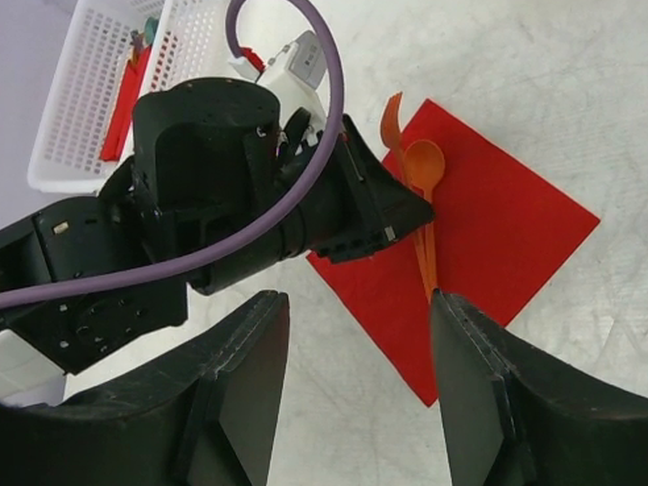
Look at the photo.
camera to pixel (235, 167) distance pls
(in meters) 0.260 meters
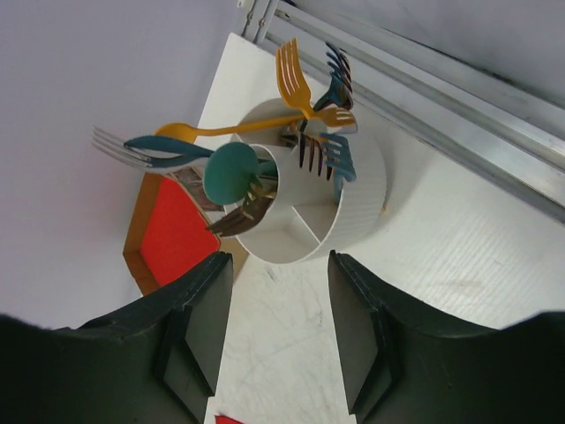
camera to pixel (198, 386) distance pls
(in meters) 0.091 meters
